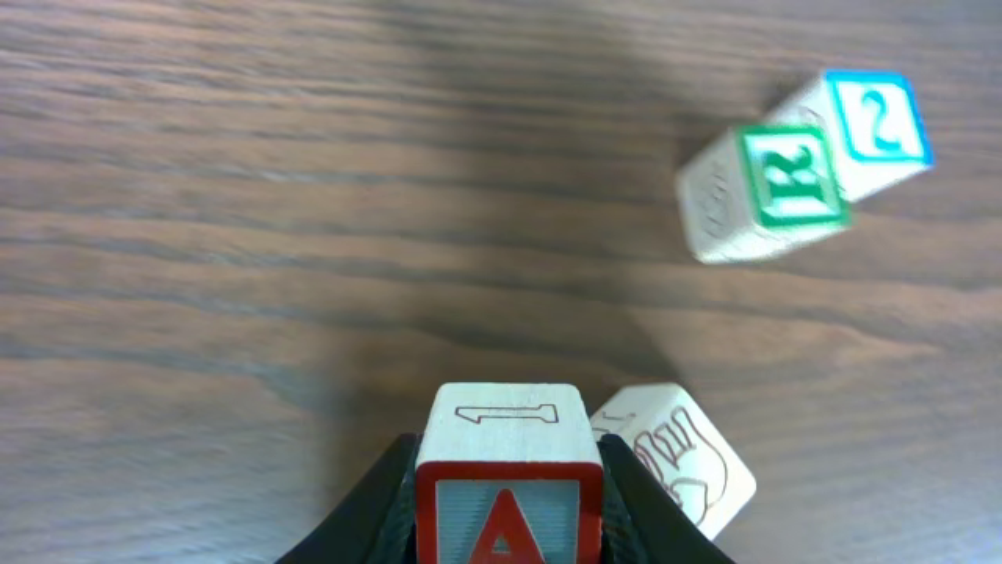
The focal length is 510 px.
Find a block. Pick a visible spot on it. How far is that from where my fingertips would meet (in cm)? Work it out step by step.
Where the fingertips would meet: at (499, 462), depth ~ 9.5 cm
Block: at (509, 461), depth ~ 7.9 cm
Ahead = object depth - fingertip depth = 7.9 - 9.5 = -1.6 cm
Right of the fingertips ~ 0.2 cm
Down from the fingertips ~ -0.6 cm
Straight-line distance = sqrt(ahead**2 + right**2 + down**2) = sqrt((-1.6)**2 + 0.2**2 + (-0.6)**2) = 1.7 cm
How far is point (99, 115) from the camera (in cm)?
13.1
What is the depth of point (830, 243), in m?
0.17
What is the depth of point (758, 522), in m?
0.14
